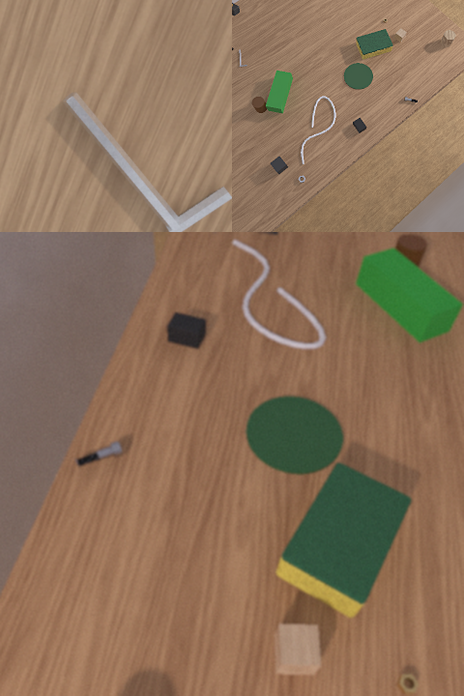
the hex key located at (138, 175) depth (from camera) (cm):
17
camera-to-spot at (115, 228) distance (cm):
18
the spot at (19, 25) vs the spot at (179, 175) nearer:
spot at (19, 25)
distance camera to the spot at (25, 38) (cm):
16
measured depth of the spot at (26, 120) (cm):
17
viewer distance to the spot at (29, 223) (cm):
18
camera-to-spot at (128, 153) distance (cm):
18
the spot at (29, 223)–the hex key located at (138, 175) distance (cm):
5
